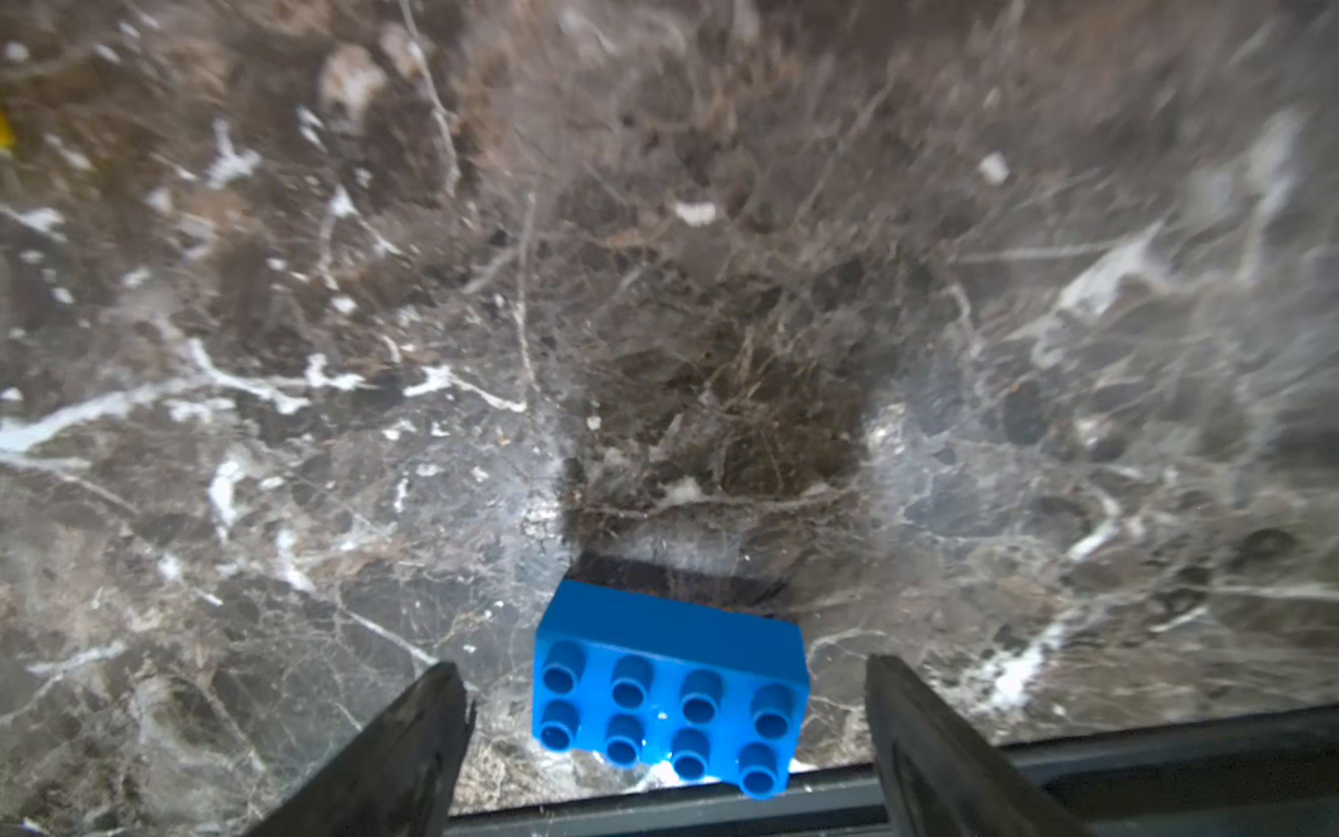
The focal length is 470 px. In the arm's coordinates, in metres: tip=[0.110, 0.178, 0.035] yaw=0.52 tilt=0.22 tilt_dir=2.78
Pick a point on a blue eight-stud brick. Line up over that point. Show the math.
Blue eight-stud brick: pixel (670, 689)
Spot straight below the gripper: (681, 620)
Gap right in the image ≈ -0.002 m
Gap up in the image ≈ -0.012 m
Image right, in the arm's axes = (cos(yaw), sin(yaw)) = (cos(0.52), sin(0.52)) = (0.868, 0.497)
Image up, in the arm's axes = (-sin(yaw), cos(yaw)) = (-0.497, 0.868)
Move = gap right × image right + gap up × image up = -0.002 × (0.868, 0.497) + (-0.012) × (-0.497, 0.868) = (0.004, -0.011) m
New position = tip + move = (0.110, 0.178) + (0.004, -0.011) = (0.114, 0.167) m
Distance to move = √(0.004² + (-0.011)²) = 0.012 m
Lined up to begin with (within 0.02 m)? 0.012 < 0.02, so yes
